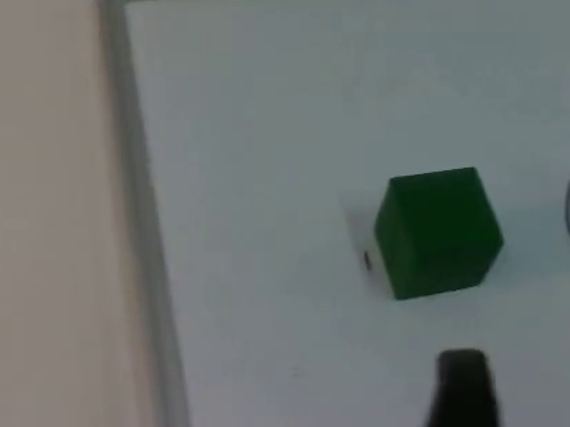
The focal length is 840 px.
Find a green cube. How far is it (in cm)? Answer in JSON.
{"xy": [437, 232], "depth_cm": 41.6}
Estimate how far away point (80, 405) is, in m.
0.39
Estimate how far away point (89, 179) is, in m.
0.46
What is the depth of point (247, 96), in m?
0.52
